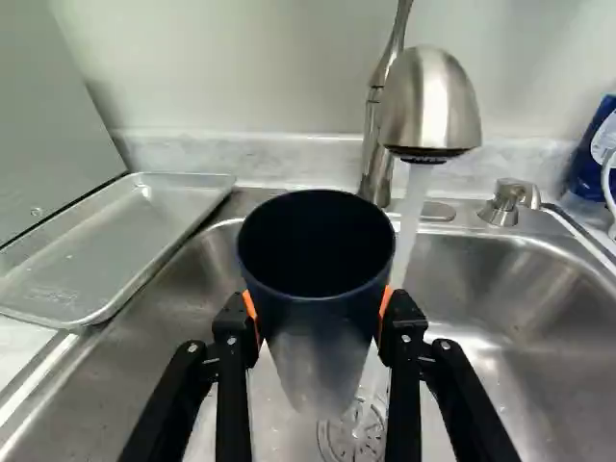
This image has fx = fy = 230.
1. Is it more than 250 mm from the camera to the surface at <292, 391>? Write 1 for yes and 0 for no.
0
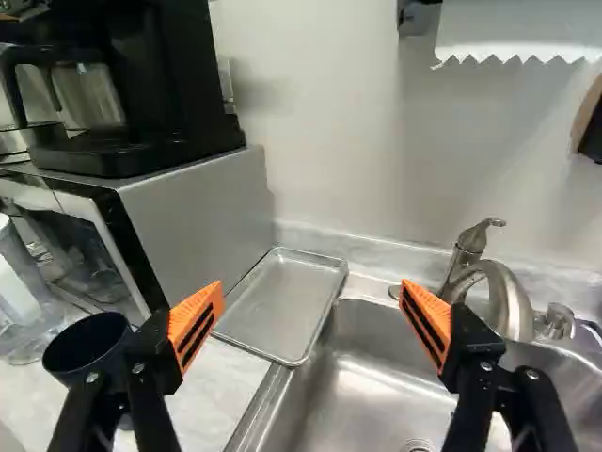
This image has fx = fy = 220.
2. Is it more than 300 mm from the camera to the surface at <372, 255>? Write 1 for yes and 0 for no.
1
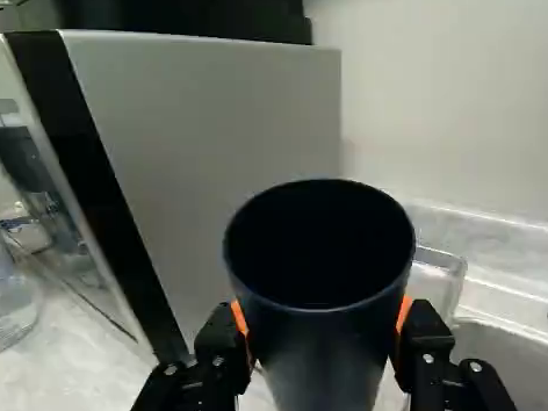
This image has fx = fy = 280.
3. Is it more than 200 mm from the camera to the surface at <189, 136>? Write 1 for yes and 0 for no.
1
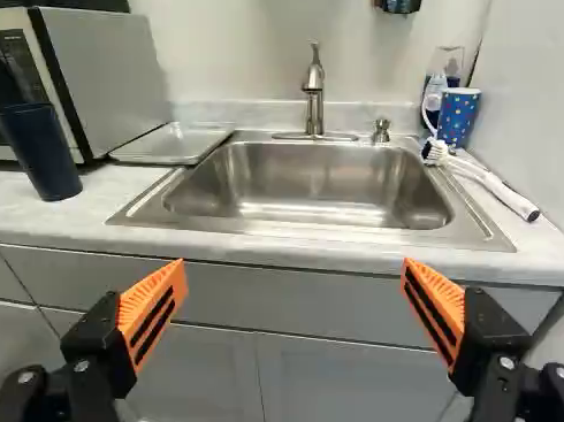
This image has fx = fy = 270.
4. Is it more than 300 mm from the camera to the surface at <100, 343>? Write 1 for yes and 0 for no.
0
